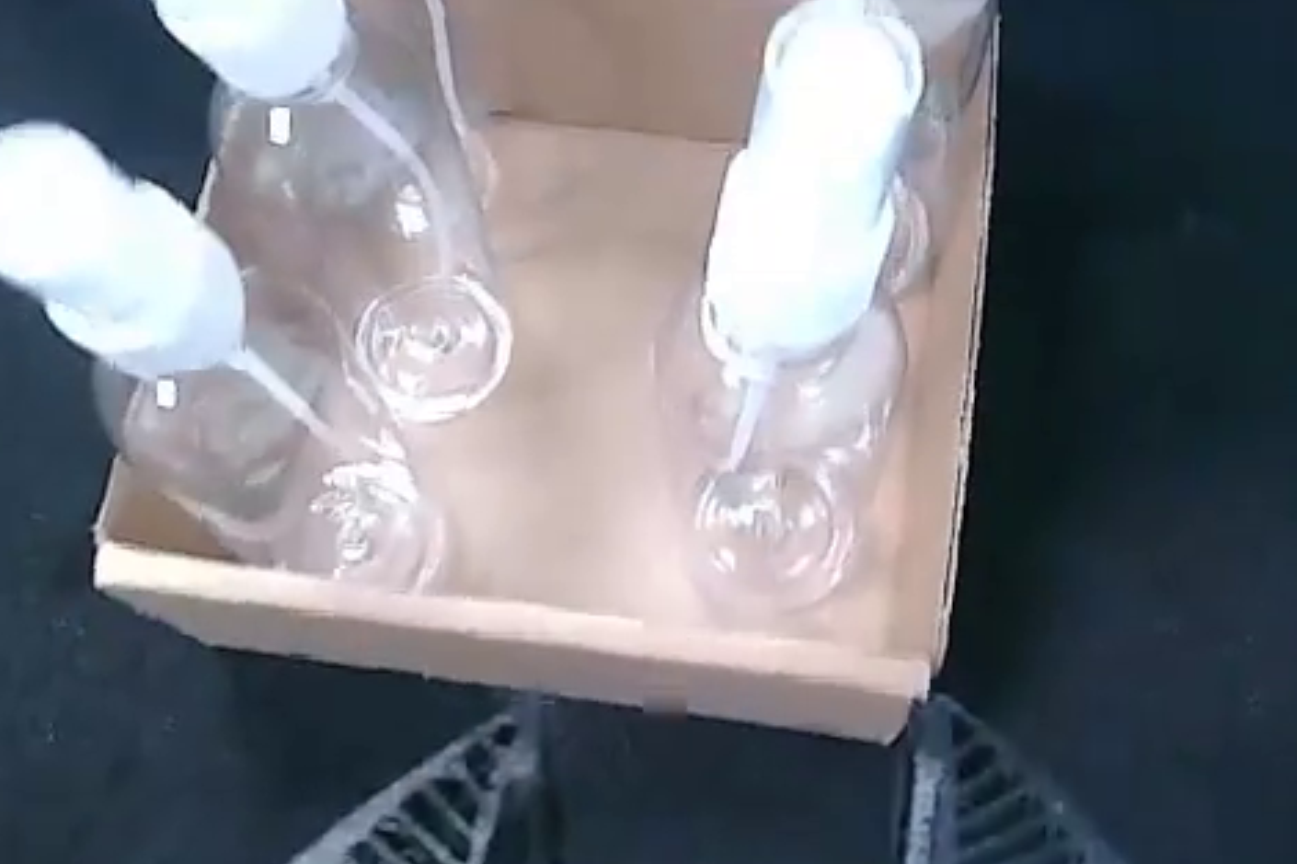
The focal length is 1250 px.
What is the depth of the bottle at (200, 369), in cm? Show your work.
Actual size ≈ 3.7 cm
Edge pixels: (125, 457), (275, 283)
Size in pixels = sqrt((275 - 125)^2 + (457 - 283)^2) = 230 px
Distance = focal length * actual size / size in pixels = 1250 * 3.7 / 230 = 20.1 cm
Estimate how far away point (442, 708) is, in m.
0.271
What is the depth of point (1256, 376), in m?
0.275
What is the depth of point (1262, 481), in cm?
26.8
